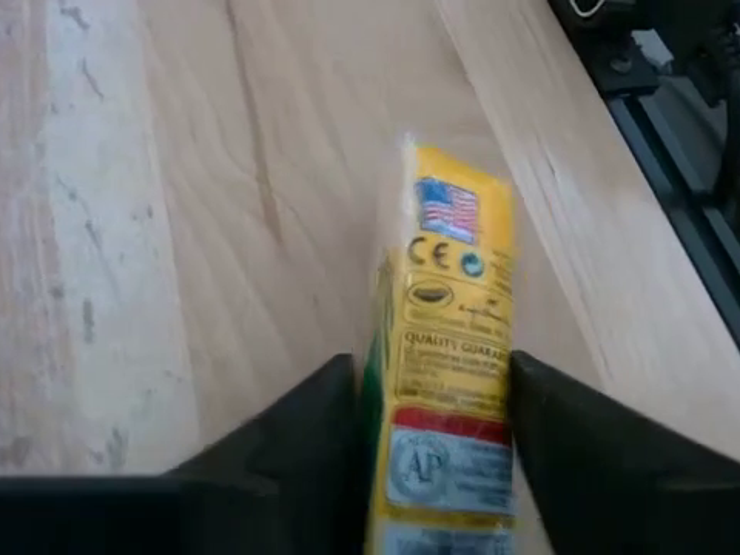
<question>How far off are the gripper fingertips from the yellow packet (cm)? Tell me briefly.</question>
<answer>Approximately 1.9 cm.</answer>
